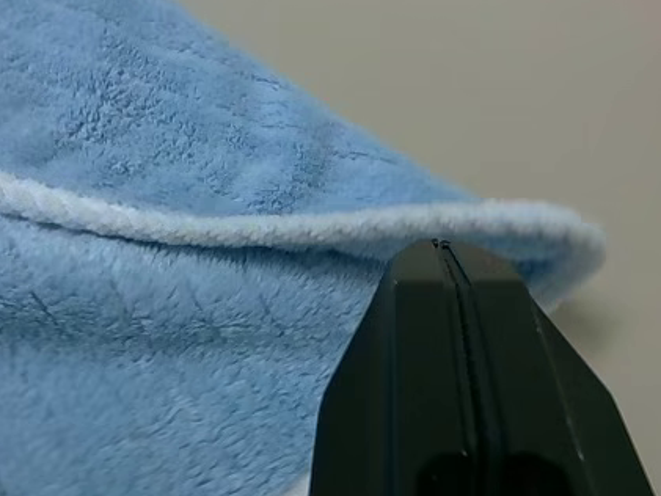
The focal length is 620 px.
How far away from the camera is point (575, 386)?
6.4cm

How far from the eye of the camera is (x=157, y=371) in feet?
0.364

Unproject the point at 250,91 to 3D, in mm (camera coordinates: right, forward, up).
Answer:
(-19, 149, 38)

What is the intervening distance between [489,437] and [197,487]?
2.45 inches

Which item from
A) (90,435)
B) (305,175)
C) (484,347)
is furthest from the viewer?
(305,175)

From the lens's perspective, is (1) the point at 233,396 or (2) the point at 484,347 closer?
(2) the point at 484,347

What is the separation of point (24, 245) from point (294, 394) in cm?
5.4

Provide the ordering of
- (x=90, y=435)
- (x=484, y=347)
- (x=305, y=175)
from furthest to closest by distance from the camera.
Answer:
1. (x=305, y=175)
2. (x=90, y=435)
3. (x=484, y=347)

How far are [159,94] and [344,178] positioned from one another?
0.047 m

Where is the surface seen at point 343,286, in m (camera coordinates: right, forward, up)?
(0.003, 0.122, -0.007)

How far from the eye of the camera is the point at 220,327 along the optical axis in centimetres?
11.3

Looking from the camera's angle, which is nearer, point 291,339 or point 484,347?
point 484,347

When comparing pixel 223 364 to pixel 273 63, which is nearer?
pixel 223 364

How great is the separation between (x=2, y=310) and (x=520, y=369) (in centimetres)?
8.5

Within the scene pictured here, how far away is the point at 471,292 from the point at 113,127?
0.093 m

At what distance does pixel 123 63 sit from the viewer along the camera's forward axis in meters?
0.145

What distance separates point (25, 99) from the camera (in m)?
0.132

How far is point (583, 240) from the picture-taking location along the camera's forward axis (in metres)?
0.115

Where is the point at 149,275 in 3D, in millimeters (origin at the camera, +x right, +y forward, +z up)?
(-32, 112, -5)

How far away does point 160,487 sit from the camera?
104 millimetres

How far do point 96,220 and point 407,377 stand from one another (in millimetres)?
76

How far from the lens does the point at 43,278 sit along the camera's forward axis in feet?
0.348

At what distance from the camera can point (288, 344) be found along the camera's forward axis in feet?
0.382
